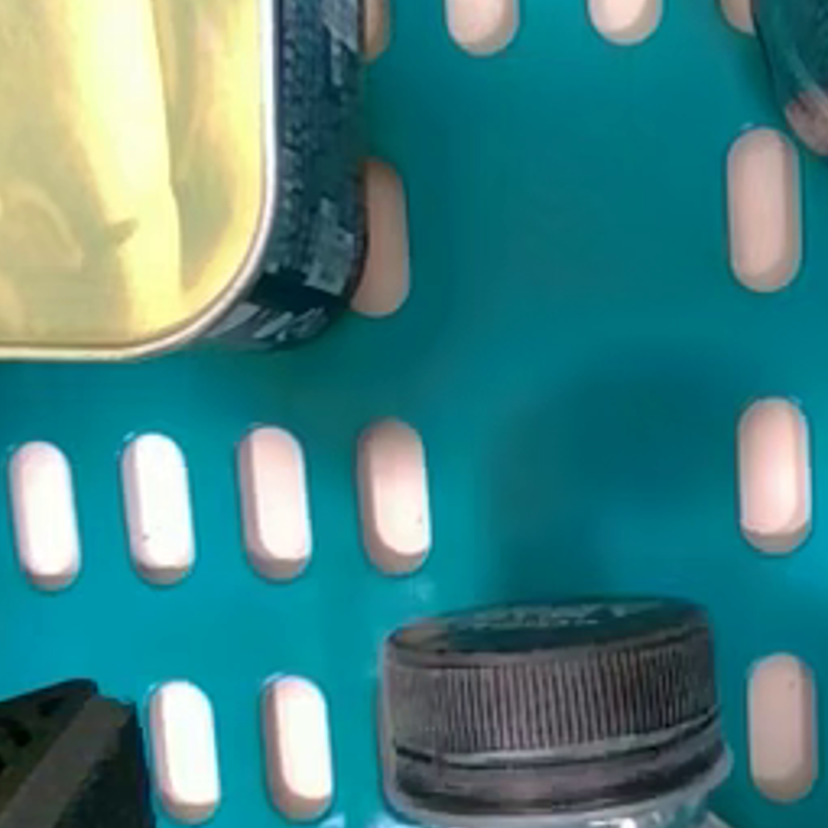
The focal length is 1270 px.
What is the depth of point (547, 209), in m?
0.181
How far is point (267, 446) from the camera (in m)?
0.187
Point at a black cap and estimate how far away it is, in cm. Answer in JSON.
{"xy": [556, 706], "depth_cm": 13.3}
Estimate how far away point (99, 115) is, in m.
0.133
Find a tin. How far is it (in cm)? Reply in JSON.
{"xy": [60, 69], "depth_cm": 13.3}
